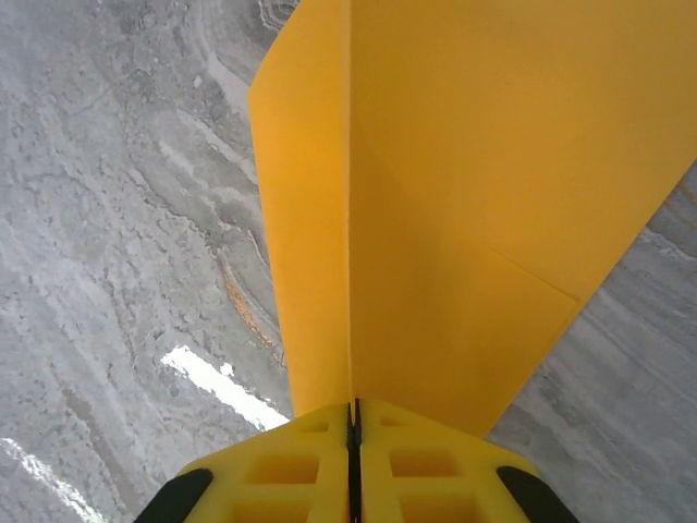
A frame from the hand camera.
1. How far apart, point to point, are the surface at (4, 146) and the paper plane at (457, 196)? Measure in cm. Return JSON.
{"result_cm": 13.3}
2. At what distance from the camera does the paper plane at (457, 196) appear? Measure in cm. Return JSON.
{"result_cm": 9.5}
3. So how far away from us is the surface at (239, 344) in this picture? Measure in cm. Return JSON.
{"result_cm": 10.8}
4. At what distance from the camera does the surface at (4, 146) appear? Measure in cm. Return JSON.
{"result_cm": 12.6}
5. What's the distance from my viewpoint to the surface at (620, 293)? Measure in cm. Return JSON.
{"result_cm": 8.9}
6. What's the camera depth reading for the surface at (159, 434)? Measure in cm. Return JSON.
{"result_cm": 11.2}
7. From the camera's viewpoint, is the surface at (85, 290) closer in than the surface at (657, 183)? Return JSON.
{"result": false}
8. What's the distance from my viewpoint to the surface at (129, 129)? Measure in cm. Return JSON.
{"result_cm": 11.7}
